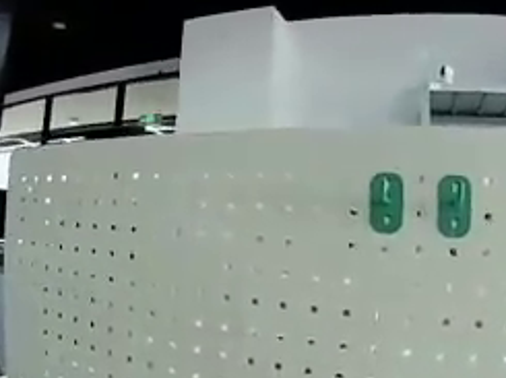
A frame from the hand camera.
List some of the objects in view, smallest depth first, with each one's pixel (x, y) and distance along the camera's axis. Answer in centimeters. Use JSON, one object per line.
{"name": "green plastic hook", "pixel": [455, 193], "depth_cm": 27.4}
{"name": "green plastic hook", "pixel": [385, 189], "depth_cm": 30.0}

